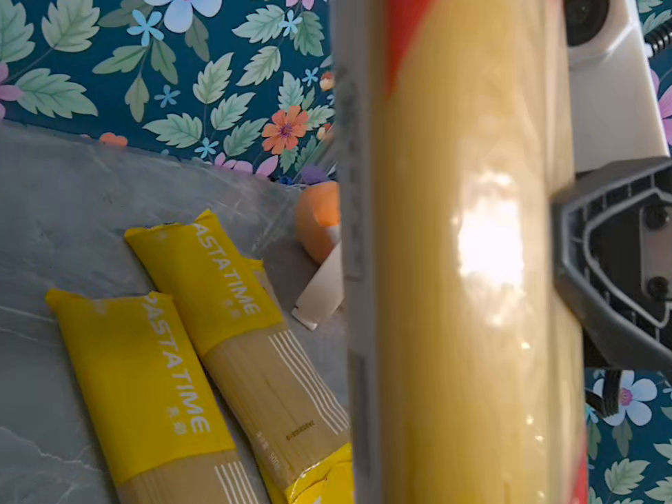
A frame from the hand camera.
- From this vantage point, how far off is point <120, 349>, in centimeters?
- 37.0 cm
- What distance separates point <231, 349> from point <101, 44>, in centimeters?
- 34.0 cm
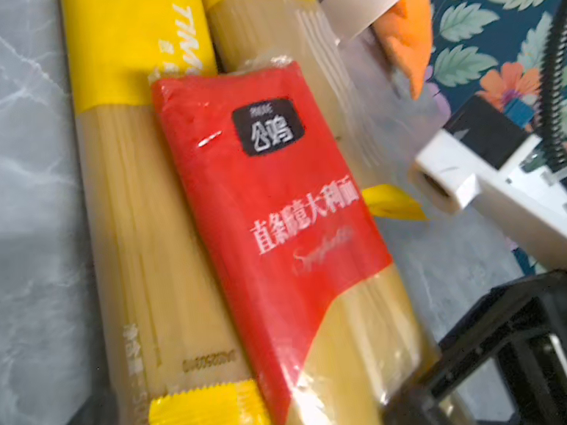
- From this vantage point, how far off is point <127, 420>, in centimeters?
- 16.7 cm
- What distance separates point <119, 120> from point <121, 84>, in centimeters?
- 1.6 cm
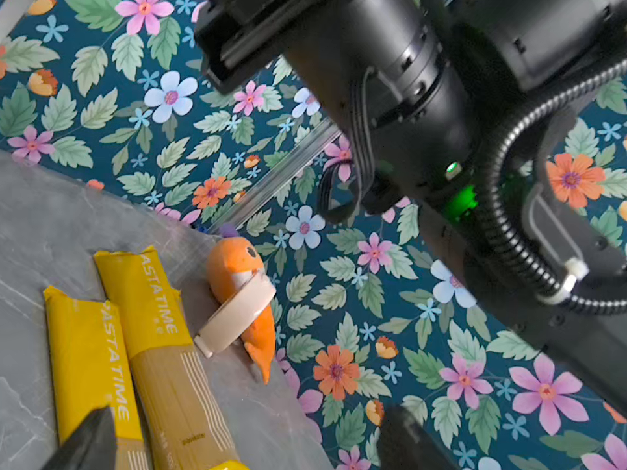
- From this vantage point, how far off is point <221, 28>, in centimeters?
- 15.8 cm
- What distance separates point <221, 28> from point <605, 230>, in centimeters?
- 75.9 cm
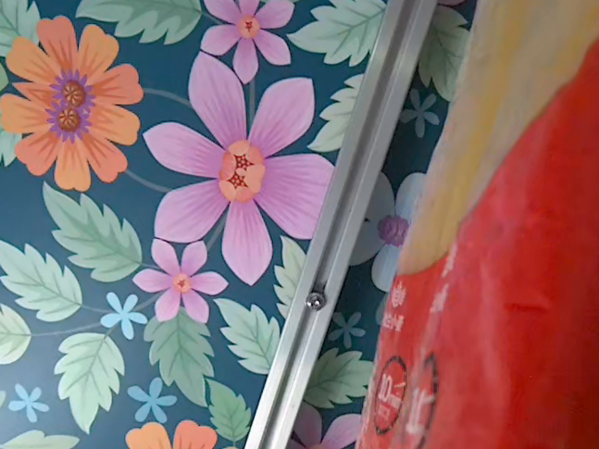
- From this vantage point, how far off is point <259, 157>, in centimeters?
- 46.8 cm
- What distance separates point <143, 212> from point <291, 410>, in centimeters?
- 17.3 cm
